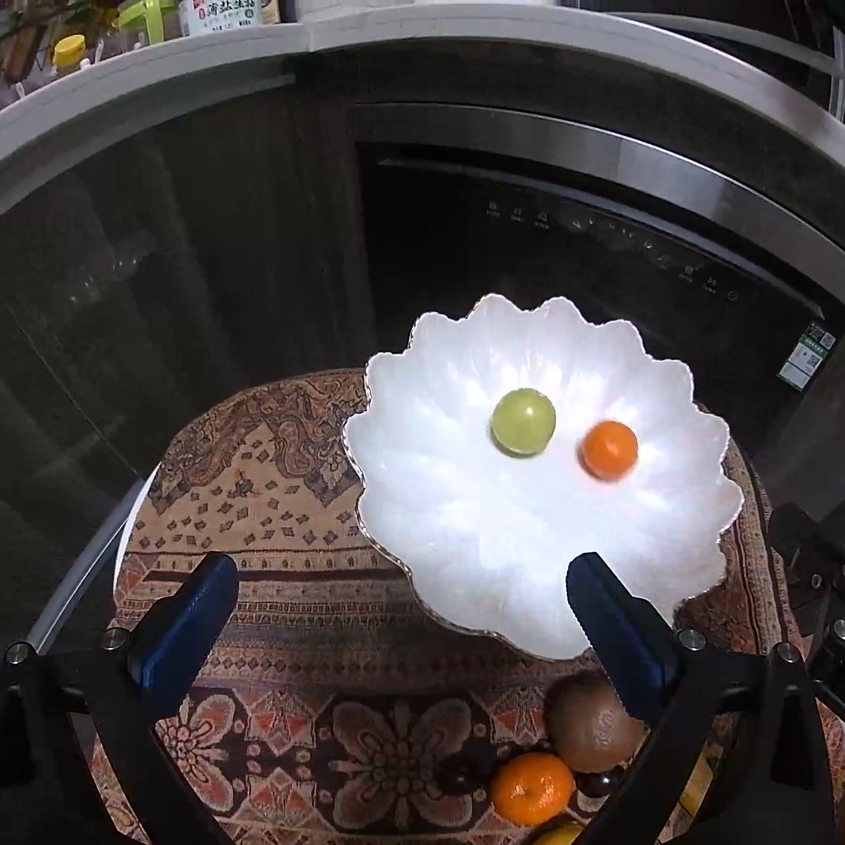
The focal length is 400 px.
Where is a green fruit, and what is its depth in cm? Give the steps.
Pixel: (523, 420)
Edges: (507, 454), (539, 391)
Size in pixels = √((539 - 507)² + (454 - 391)²) = 71 px
True size ≈ 5.3 cm
Depth = focal length · true size / size in pixels = 400 · 5.3 / 71 = 29.9 cm
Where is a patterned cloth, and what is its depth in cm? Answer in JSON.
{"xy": [290, 480], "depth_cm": 31.1}
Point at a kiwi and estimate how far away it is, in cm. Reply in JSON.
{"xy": [592, 720], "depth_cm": 16.0}
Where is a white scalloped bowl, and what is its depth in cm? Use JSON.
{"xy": [694, 552], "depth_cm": 20.8}
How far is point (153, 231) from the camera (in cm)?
27.3
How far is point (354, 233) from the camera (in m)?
0.487
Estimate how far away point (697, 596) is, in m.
0.177
